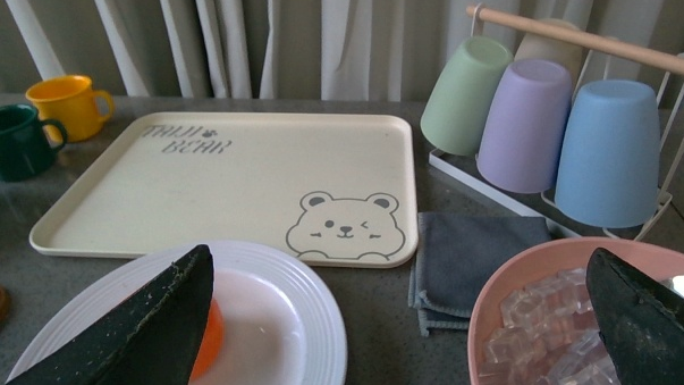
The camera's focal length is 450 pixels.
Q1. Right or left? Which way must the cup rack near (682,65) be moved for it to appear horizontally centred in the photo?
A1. left

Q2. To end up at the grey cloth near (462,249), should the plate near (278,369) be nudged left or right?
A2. right

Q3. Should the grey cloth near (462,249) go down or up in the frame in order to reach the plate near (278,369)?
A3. down

